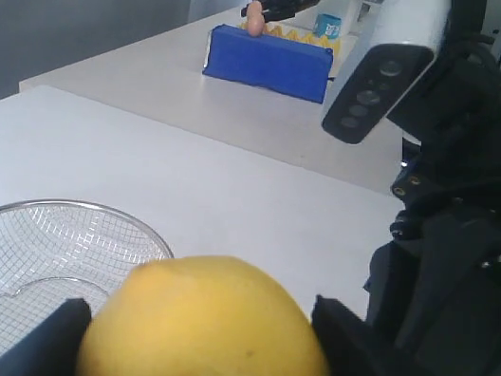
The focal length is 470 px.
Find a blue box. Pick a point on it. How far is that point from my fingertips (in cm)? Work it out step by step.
Where the fingertips would meet: at (202, 331), depth ≈ 12.0 cm
Blue box: at (293, 68), depth ≈ 100.8 cm
Forward = object depth - fingertip depth = 100.8 - 12.0 = 88.8 cm
Right of the fingertips ≈ 20.7 cm
Down from the fingertips ≈ -32.8 cm
Distance = sqrt(forward^2 + right^2 + down^2) = sqrt(88.8^2 + 20.7^2 + (-32.8)^2) = 96.9 cm
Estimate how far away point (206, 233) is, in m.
0.53
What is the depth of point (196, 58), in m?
1.17
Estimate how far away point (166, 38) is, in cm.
129.4
